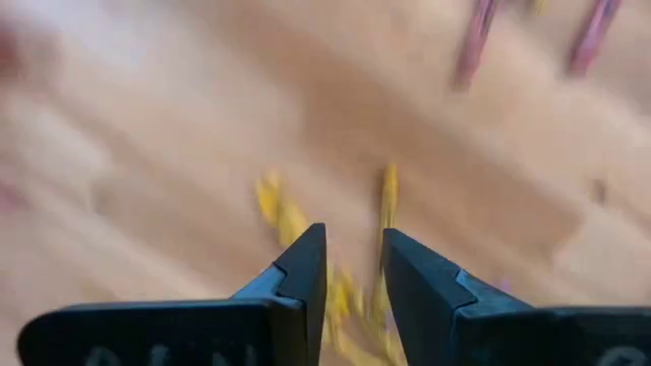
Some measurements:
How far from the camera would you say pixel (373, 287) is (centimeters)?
20.7
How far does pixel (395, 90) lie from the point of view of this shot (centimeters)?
18.6
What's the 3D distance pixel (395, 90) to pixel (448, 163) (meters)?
0.052
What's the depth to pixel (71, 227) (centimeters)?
20.9
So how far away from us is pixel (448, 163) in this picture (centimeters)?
19.2
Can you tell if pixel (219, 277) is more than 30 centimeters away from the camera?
No.
